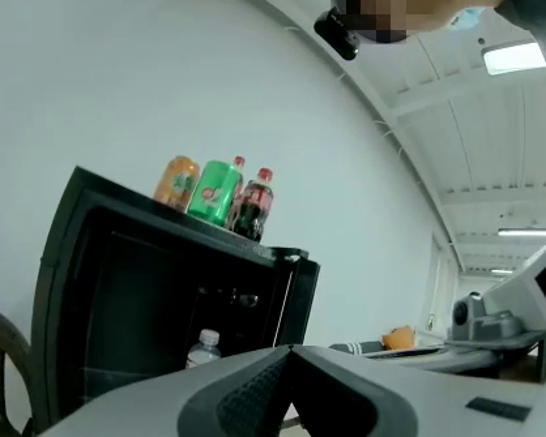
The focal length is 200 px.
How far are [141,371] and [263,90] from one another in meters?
1.353

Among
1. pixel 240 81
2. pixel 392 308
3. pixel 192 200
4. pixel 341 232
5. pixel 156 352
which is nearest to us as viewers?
pixel 192 200

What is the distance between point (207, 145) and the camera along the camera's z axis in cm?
86.1

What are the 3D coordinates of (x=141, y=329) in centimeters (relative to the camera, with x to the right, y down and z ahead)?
(-35.2, 27.8, 42.0)

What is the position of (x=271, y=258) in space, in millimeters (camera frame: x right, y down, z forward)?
(-4, 73, 354)

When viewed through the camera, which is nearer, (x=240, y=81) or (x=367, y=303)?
(x=240, y=81)

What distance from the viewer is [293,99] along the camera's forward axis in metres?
1.183

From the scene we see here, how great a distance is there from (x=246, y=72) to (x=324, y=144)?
653 millimetres

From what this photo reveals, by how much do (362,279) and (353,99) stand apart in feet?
5.110

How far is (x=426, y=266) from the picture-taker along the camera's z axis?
234.7 cm

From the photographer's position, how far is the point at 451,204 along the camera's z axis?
2.302 meters

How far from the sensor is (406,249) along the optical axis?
192.9 centimetres

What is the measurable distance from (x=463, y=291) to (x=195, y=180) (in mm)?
6561

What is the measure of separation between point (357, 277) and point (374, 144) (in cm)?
122.9

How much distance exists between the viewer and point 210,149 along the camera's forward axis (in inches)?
34.23

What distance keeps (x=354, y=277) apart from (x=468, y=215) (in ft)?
9.955

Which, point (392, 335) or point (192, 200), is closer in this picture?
point (192, 200)

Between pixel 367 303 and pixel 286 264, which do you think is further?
pixel 367 303

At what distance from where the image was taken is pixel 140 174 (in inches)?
27.55

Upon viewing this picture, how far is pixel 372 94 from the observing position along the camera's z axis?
4.857 feet

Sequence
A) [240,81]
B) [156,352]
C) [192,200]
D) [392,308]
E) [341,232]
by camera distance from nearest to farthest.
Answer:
[192,200], [156,352], [240,81], [341,232], [392,308]

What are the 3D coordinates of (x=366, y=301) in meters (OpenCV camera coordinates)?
(0.758, 0.664, 1.405)

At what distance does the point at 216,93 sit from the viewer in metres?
0.905
